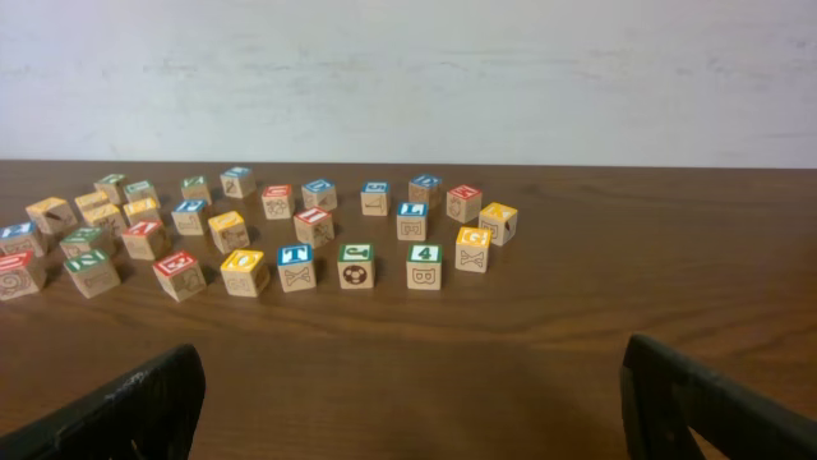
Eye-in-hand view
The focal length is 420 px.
Q: Which direction, left or right, would the cube at (498, 216) need to go to end up on the other side of the wooden block at (296, 263) as seen by the camera?
A: right
B: left
A: B
Q: The arm must reach the wooden block at (296, 263), starting from the cube at (498, 216); which direction across the image is that, right or left?
A: right
B: left
A: B
